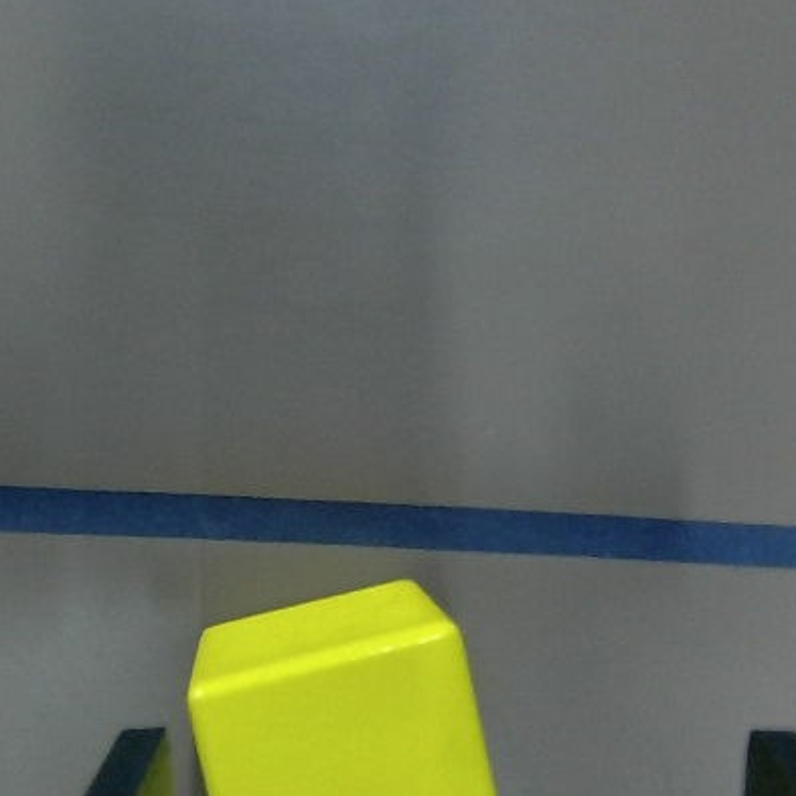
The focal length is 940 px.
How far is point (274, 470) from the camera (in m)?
0.21
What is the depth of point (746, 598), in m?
0.22
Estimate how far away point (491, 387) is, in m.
0.21
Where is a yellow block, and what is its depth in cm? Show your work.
Pixel: (345, 754)
Endpoints: (207, 792), (483, 728)
Size in pixels = √((483 - 207)² + (792 - 728)²) = 283 px
Actual size ≈ 4.9 cm
Distance from the camera = focal length · actual size / size in pixels = 940 · 4.9 / 283 = 16.3 cm
